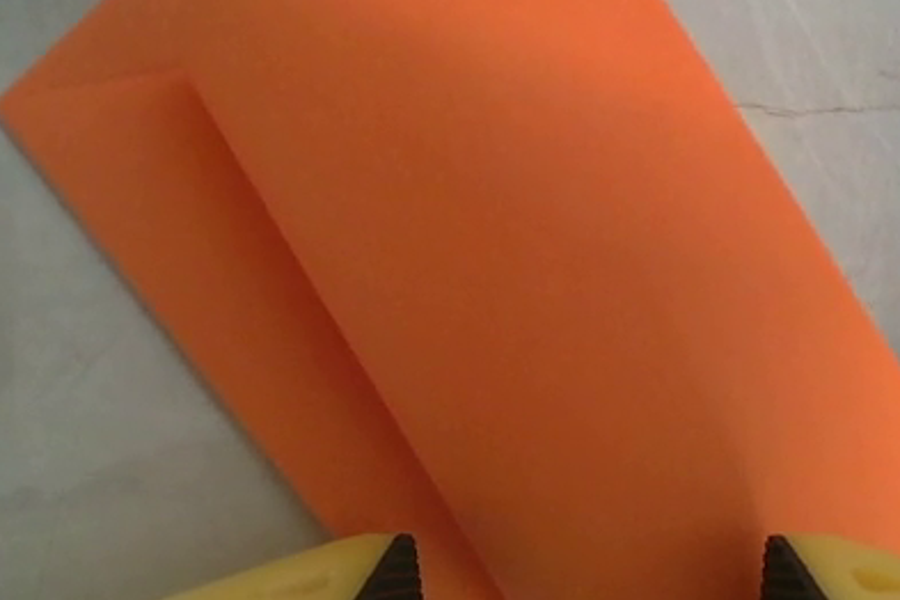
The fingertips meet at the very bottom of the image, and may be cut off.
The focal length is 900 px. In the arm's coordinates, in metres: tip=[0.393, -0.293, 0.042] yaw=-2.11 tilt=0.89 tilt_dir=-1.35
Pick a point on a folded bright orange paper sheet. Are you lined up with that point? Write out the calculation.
Folded bright orange paper sheet: at (550, 262)
Where the gripper would land if lowered straight down: (541, 567)
Gap right in the image ≈ -0.003 m
Gap up in the image ≈ 0.033 m
Image right, in the arm's axes = (cos(yaw), sin(yaw)) = (cos(-2.11), sin(-2.11)) = (-0.513, -0.858)
Image up, in the arm's axes = (-sin(yaw), cos(yaw)) = (0.858, -0.513)
Move = gap right × image right + gap up × image up = -0.003 × (-0.513, -0.858) + 0.033 × (0.858, -0.513) = (0.030, -0.014) m
Target = tip + move = (0.393, -0.293) + (0.030, -0.014) = (0.423, -0.307) m
Distance to move = √(0.030² + (-0.014)²) = 0.033 m
Lined up (within 0.02 m)? 0.033 ≥ 0.02, so no
